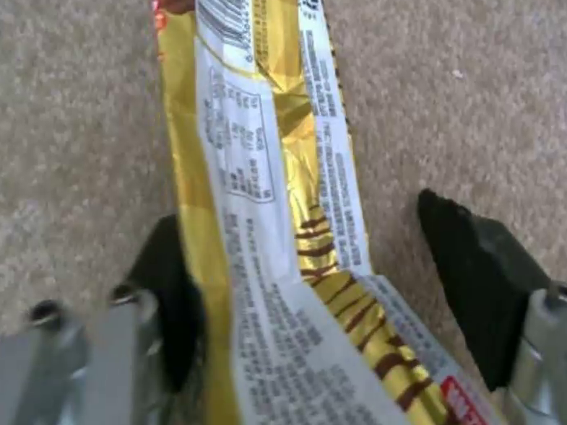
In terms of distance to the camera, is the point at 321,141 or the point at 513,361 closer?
the point at 513,361

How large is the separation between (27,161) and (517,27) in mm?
219

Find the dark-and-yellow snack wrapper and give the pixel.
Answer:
[272, 192]

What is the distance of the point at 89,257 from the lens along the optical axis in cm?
12.6

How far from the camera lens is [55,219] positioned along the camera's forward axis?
13.0 centimetres

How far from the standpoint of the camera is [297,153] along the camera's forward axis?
129 mm

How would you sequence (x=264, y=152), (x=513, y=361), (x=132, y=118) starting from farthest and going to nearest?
1. (x=132, y=118)
2. (x=264, y=152)
3. (x=513, y=361)

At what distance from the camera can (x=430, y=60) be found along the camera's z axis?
6.20 inches

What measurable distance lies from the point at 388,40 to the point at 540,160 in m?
0.075

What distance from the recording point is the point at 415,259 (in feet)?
0.423

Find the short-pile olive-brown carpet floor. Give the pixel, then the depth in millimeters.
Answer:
[525,84], 155 millimeters

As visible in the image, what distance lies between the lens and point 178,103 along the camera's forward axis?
0.106 m

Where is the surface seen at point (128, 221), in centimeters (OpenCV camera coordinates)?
(-5.6, 0.3, 13.0)

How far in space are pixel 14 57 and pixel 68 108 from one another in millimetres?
32

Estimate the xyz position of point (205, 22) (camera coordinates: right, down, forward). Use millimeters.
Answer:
(-27, -49, 122)

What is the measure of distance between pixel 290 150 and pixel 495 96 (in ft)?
0.317

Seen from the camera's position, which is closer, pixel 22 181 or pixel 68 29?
pixel 22 181

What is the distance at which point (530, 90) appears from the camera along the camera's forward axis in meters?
0.153

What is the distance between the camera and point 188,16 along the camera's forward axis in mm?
117
